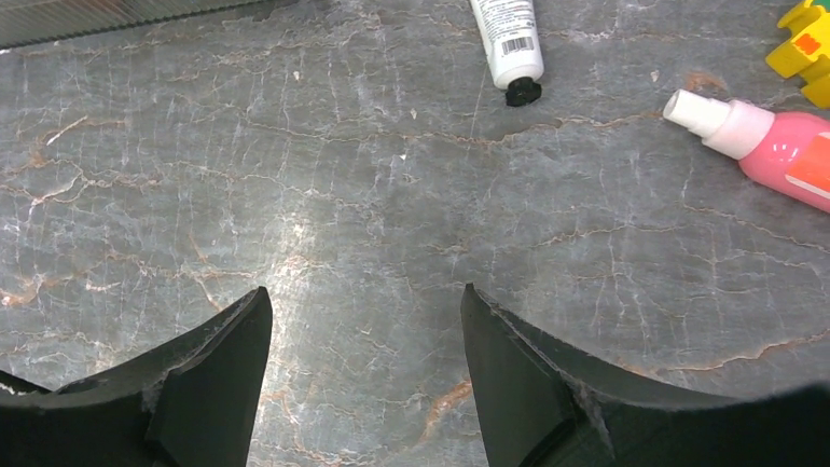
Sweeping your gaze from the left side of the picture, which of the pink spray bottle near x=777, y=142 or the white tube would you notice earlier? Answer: the white tube
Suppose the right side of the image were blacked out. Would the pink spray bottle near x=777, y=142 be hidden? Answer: yes
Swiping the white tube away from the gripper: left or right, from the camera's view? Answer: right
